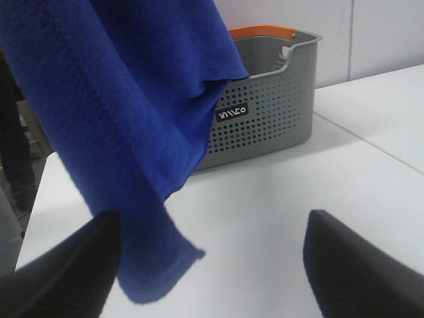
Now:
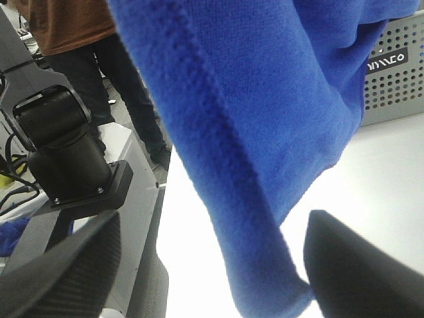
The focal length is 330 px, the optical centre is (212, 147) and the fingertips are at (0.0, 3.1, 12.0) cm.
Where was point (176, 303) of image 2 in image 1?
out of view
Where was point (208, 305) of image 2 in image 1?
out of view
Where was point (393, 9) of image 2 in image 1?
[224, 71]
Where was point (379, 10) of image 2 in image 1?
[214, 72]
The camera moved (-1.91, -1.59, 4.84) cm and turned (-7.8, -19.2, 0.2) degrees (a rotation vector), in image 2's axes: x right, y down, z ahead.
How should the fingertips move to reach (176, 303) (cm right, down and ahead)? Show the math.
Match in image 1: out of view, so can't triangulate
Depth by eye: about 34.2 cm
Right of the camera: about -3.6 cm
Down from the camera: about 16.0 cm
Offset = (right, down, depth) - fingertips = (-3.6, 16.0, 34.2) - (0.0, 3.1, 12.0) = (-3.6, 12.9, 22.2) cm
Would the fingertips close on that exact spot? no
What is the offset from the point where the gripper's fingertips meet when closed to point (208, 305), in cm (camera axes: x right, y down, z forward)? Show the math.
Match in image 1: out of view, so can't triangulate
Depth by eye: about 33.1 cm
Right of the camera = (x - centre x) * depth / focal length = (208 - 212) * 33.1 / 330 = -0.4 cm
Down from the camera = (y - centre y) * depth / focal length = (305 - 147) * 33.1 / 330 = 15.8 cm
Offset = (right, down, depth) - fingertips = (-0.4, 15.8, 33.1) - (0.0, 3.1, 12.0) = (-0.4, 12.7, 21.1) cm
Would the fingertips close on that exact spot? no
